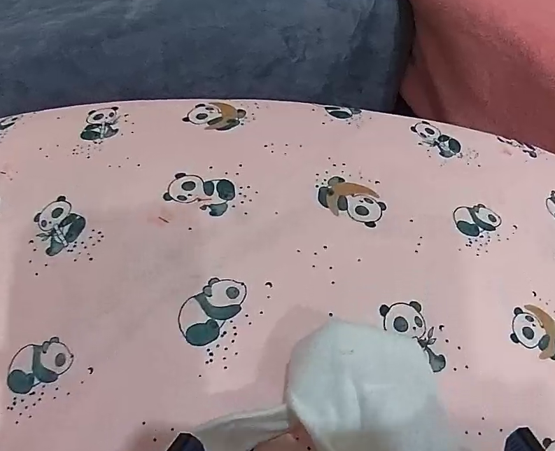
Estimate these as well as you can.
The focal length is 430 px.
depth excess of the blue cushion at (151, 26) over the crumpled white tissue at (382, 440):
27 cm.
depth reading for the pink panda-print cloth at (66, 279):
18 cm.
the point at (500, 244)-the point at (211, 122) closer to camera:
The point at (500, 244).
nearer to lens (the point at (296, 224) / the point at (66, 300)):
The point at (66, 300).
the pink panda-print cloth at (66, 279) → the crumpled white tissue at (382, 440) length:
15 cm.
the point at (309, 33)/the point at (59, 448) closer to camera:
The point at (59, 448).
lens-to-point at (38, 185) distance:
21 cm.
